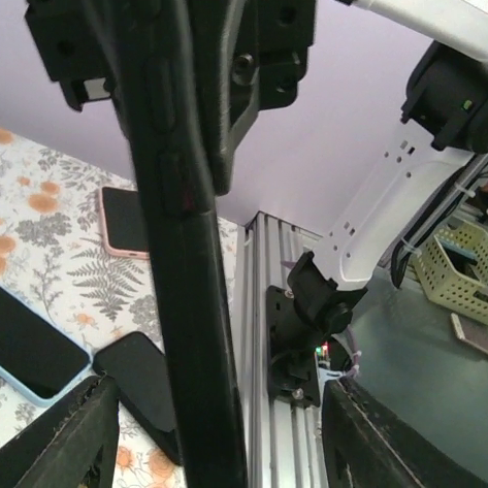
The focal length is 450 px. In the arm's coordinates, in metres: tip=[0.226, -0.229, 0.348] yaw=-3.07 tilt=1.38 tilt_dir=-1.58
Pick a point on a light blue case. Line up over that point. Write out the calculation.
Light blue case: at (36, 399)
Where the gripper would land: (221, 400)
Offset right in the picture ≈ -0.050 m
Offset up in the picture ≈ 0.190 m
Picture right, in the arm's axes = (cos(yaw), sin(yaw)) = (cos(-3.07), sin(-3.07)) = (-0.997, -0.072)
Picture up, in the arm's axes = (-sin(yaw), cos(yaw)) = (0.072, -0.997)
Move = offset right · picture right + offset up · picture up = -0.050 · (-0.997, -0.072) + 0.190 · (0.072, -0.997) = (0.064, -0.186) m
Target = tip + move = (0.226, -0.229) + (0.064, -0.186) = (0.290, -0.415) m
Length of the move = √(0.064² + (-0.186)²) = 0.197 m
Lined up already (within 0.02 m)? 0.197 ≥ 0.02, so no
